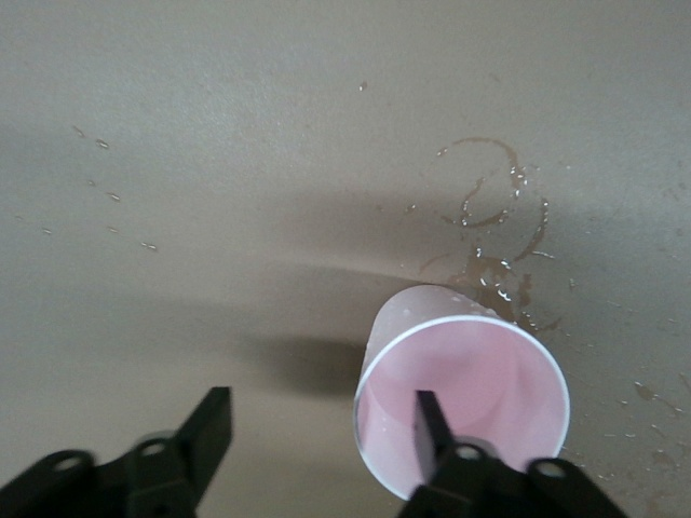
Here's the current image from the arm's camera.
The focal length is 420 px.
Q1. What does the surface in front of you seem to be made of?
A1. Possibly metal or smooth plastic

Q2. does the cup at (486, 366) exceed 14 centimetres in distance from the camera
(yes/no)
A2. Yes

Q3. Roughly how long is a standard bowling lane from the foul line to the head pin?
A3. It is about 18 meters, or 60 feet, long.

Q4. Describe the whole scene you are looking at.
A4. Your two black gripper fingers come in from the bottom of the view, and one of them overlaps the opening of a pink cup with a pale rim. The cup is tipped on a smooth, grey-beige surface. Drops and small puddles of liquid are scattered around, mostly just behind the cup and toward the right.

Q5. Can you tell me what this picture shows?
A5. A pink cup lies tipped on a wet, greyish surface, with two black gripper fingers reaching in from the bottom edge.

